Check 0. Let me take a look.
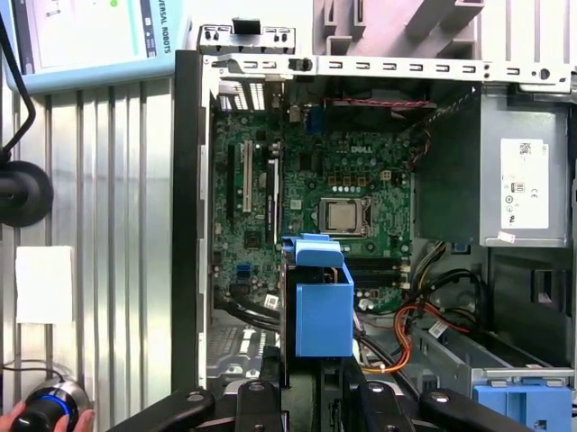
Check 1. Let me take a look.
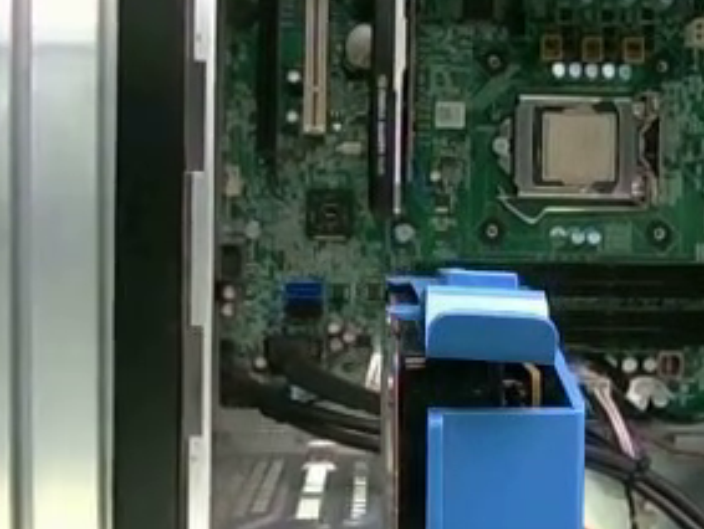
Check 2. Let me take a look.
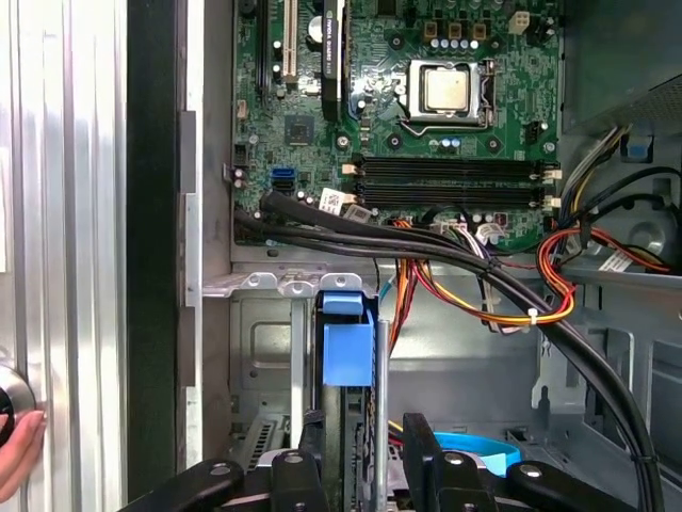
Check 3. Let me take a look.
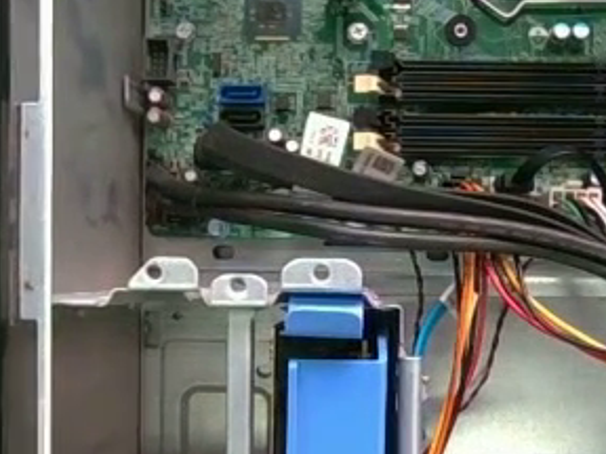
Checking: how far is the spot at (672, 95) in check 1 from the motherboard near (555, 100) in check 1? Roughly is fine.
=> 0.05m
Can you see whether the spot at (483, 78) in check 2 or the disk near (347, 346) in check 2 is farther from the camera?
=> the spot at (483, 78) in check 2
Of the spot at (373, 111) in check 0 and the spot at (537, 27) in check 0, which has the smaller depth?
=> the spot at (373, 111) in check 0
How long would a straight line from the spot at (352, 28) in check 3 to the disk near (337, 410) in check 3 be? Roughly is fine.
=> 0.19m
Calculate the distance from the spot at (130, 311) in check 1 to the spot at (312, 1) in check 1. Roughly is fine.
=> 0.20m
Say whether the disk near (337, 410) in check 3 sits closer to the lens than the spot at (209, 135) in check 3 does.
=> yes
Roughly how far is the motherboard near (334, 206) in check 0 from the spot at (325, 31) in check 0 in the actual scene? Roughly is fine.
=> 0.22m
